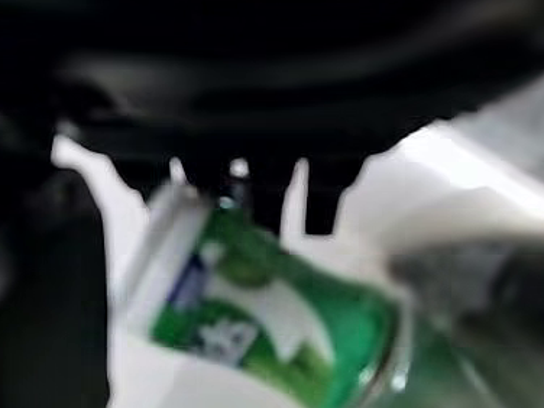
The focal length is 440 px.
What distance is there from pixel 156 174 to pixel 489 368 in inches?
4.69

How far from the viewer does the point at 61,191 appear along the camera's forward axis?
60 millimetres

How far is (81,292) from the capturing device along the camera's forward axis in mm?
65

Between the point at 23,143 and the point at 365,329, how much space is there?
9.6 cm

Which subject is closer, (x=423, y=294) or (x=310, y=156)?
(x=310, y=156)

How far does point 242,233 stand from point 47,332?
0.07 meters

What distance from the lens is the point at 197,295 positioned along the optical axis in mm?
120

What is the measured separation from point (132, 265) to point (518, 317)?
0.401 feet

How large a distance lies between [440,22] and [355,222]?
14.4 cm

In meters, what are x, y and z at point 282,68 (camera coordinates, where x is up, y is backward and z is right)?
(0.016, -0.056, 0.001)

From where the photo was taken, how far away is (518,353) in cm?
13.5

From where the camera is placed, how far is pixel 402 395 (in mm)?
137

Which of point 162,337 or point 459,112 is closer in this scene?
point 459,112

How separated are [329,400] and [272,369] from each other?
0.02 meters

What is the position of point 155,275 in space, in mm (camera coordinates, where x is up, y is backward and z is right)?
(-20, -117, -32)

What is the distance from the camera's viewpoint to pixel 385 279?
175 millimetres

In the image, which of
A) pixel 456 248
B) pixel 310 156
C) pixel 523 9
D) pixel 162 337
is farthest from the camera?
pixel 456 248

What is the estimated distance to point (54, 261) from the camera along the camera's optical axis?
6.0 centimetres

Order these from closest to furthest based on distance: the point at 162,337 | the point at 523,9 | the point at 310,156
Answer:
the point at 523,9
the point at 310,156
the point at 162,337

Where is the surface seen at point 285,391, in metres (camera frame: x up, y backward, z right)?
(-0.056, -0.126, 0.004)

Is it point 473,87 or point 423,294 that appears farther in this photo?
point 423,294

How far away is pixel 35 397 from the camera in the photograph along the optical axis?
0.06 meters

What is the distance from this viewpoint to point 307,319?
12.2 cm
